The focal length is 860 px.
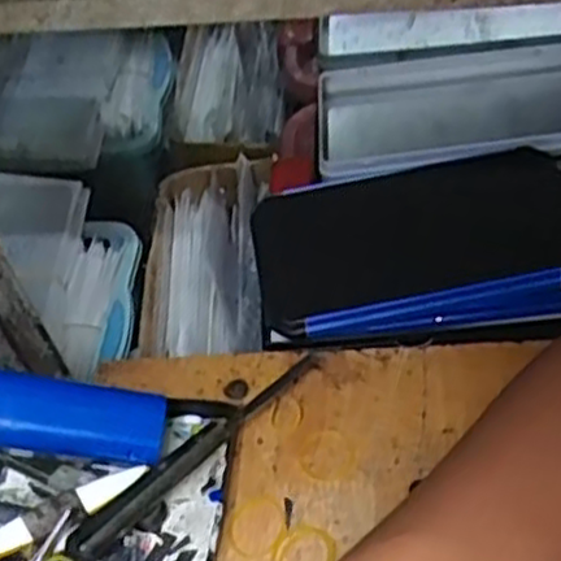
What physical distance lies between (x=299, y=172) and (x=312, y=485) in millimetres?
229

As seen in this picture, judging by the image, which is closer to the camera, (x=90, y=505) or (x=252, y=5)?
(x=252, y=5)

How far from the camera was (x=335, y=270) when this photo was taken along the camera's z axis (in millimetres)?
511

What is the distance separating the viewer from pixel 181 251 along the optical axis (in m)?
0.62

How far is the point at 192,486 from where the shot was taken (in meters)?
0.40

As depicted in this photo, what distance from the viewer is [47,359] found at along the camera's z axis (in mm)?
432

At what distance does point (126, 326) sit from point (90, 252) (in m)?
0.08

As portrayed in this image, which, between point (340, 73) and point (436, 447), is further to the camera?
point (340, 73)

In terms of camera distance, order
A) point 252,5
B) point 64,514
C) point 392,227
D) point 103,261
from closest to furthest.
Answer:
point 252,5
point 64,514
point 392,227
point 103,261

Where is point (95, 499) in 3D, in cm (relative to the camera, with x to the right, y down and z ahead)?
(-8.2, 9.7, 38.6)

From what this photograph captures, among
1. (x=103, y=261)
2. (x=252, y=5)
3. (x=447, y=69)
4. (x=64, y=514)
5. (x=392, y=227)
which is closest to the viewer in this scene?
(x=252, y=5)

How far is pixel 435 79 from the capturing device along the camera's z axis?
573 millimetres

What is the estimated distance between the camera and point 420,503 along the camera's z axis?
1.024ft

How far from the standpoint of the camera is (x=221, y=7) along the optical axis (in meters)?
0.30

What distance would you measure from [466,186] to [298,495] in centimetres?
20.3

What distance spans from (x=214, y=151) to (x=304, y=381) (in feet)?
0.88

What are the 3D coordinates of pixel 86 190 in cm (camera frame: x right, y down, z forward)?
(-14.1, -6.5, 66.0)

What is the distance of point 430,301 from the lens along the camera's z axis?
1.446ft

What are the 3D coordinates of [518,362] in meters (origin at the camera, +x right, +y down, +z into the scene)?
(0.121, 0.042, 0.428)

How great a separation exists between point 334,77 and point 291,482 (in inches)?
11.56

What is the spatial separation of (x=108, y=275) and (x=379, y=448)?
0.939 feet

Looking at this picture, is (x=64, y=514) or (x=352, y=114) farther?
(x=352, y=114)

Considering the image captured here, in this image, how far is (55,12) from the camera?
310mm
